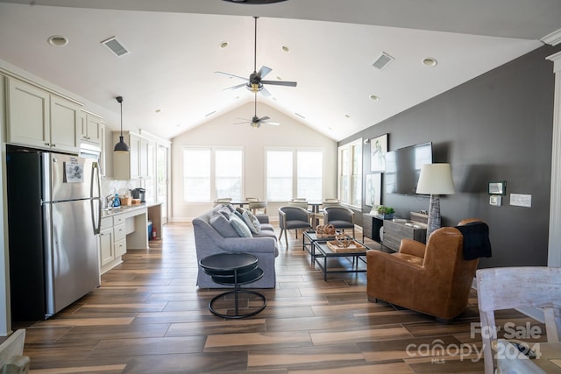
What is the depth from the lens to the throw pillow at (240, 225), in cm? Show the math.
Edge pixels: (232, 213), (250, 237)
True span parallel to the image plane ≈ 39.2 cm
Span in the image = sqrt((250 - 232)^2 + (237 - 213)^2) = 30 px
Focal length ≈ 260 px
Depth = focal length * true span / span in the image = 260 * 39.2 / 30 = 339.7 cm
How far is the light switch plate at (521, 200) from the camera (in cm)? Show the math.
Edge pixels: (509, 199), (531, 201)
True span parallel to the image plane ≈ 23.0 cm
Span in the image = sqrt((531 - 509)^2 + (201 - 199)^2) = 22 px
Depth = focal length * true span / span in the image = 260 * 23.0 / 22 = 271.8 cm
